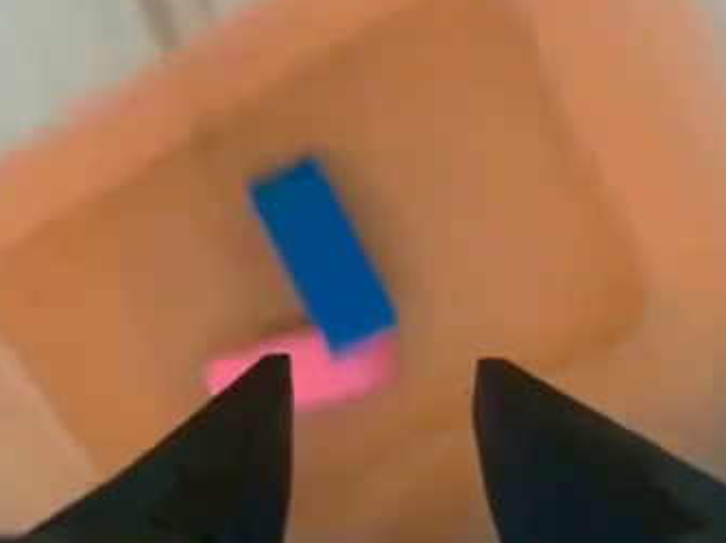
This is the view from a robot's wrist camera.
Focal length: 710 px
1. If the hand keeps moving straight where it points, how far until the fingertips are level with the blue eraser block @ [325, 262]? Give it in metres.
0.07
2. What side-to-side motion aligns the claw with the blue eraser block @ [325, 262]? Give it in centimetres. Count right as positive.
-1
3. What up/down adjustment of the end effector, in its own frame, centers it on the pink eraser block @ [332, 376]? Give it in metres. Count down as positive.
0.04
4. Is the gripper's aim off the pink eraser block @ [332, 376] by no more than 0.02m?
No
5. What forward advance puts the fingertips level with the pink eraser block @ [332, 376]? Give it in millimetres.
78
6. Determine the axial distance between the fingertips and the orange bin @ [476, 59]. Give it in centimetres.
8
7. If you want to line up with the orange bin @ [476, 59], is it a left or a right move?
right
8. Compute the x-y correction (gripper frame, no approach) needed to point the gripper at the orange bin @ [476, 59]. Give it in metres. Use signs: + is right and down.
0.03, -0.04
